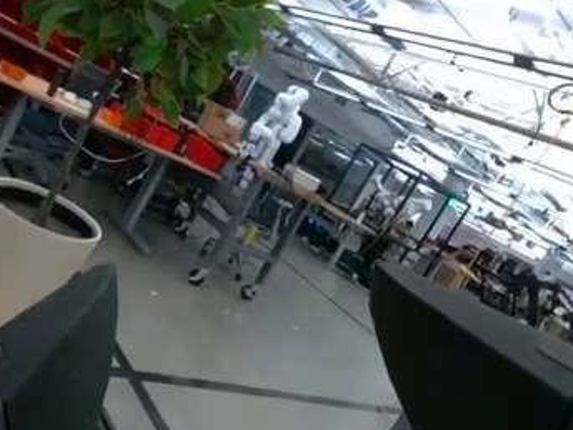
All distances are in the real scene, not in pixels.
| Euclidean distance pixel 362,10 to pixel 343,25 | 0.8ft |
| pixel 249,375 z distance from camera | 9.8ft |
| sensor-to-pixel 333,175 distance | 17.9ft |
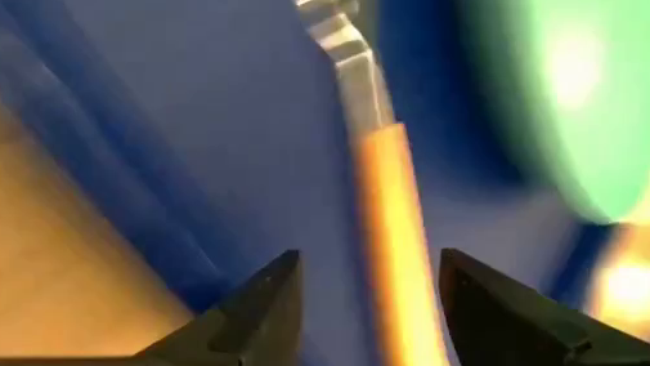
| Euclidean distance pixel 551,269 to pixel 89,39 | 0.8ft |
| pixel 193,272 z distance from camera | 0.4ft |
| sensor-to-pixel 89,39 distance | 0.3ft |
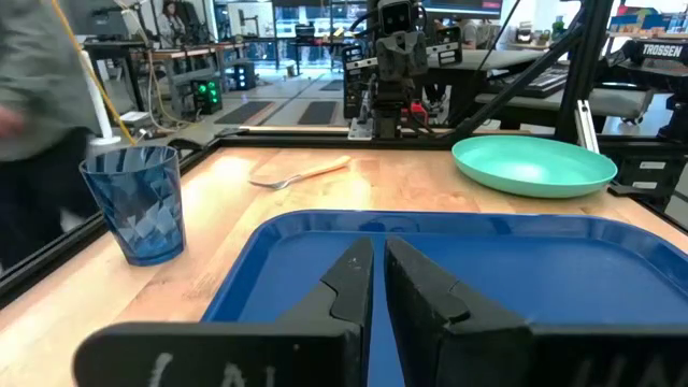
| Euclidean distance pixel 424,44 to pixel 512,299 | 1.2ft |
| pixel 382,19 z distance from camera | 1.8ft |
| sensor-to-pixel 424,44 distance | 1.7ft |
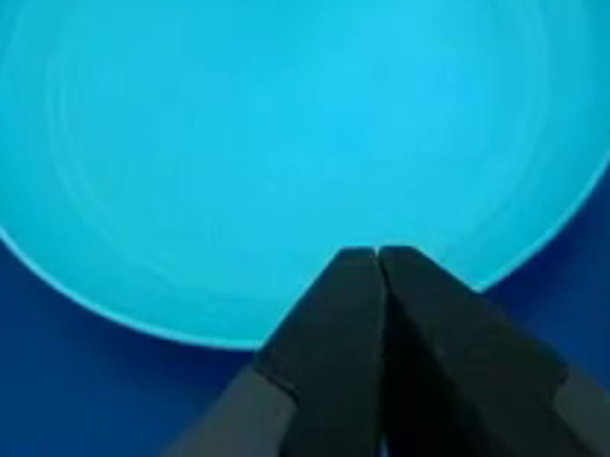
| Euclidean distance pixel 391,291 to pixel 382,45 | 0.9ft |
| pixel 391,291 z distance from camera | 0.3ft |
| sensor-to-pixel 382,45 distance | 1.2ft |
